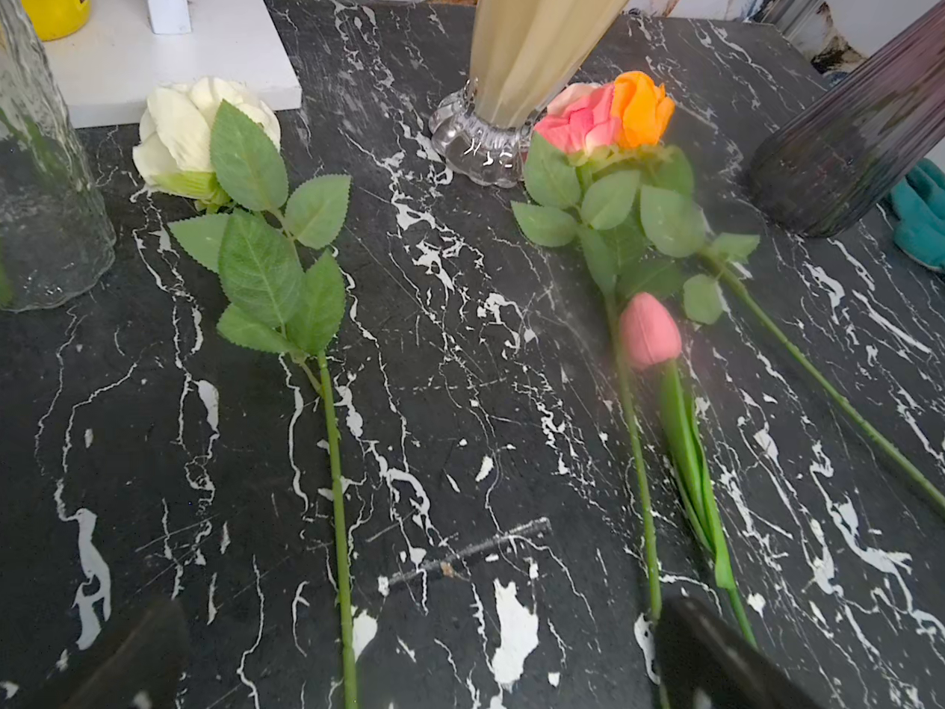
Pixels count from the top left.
Which side of the white rose located at column 173, row 152 do I nudge, left or right, so it ends up closer to the middle of the image?
[1] right [2] left
2
Which half of the frame is the better place to drop a tool that must not touch the white rose located at column 173, row 152, right or left?
[1] left [2] right
2
